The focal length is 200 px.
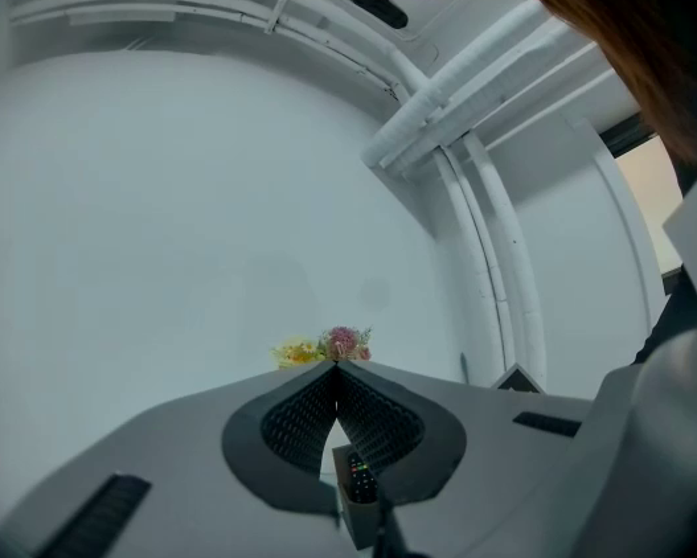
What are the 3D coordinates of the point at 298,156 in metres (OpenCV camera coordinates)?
(-0.223, -0.556, 0.792)

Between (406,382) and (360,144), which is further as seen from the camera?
(360,144)

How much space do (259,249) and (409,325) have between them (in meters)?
0.730

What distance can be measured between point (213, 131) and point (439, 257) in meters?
1.407

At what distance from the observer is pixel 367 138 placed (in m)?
1.172

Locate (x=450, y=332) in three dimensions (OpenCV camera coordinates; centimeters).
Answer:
(60.9, 32.5, 112.5)

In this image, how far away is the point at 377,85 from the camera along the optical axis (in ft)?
3.547

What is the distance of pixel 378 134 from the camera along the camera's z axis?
94.3 cm

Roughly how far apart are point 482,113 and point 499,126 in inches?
15.09

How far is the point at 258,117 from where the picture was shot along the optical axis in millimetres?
717

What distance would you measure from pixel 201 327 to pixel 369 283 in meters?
0.632

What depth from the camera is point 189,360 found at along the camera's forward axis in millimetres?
421

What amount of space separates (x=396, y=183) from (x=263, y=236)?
0.955 m

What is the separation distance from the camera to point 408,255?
1.054 meters

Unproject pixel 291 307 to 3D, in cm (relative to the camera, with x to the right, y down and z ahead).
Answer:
(-18.3, 9.4, 62.6)

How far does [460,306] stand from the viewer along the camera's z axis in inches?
45.96

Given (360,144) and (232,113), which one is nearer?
(232,113)

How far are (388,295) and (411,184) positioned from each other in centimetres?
91.7

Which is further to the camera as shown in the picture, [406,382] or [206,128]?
[206,128]

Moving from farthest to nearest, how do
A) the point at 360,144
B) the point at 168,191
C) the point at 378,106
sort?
the point at 378,106, the point at 360,144, the point at 168,191

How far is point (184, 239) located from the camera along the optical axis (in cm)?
47.4

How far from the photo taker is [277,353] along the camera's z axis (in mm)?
383

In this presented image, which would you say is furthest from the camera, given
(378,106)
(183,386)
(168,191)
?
(378,106)
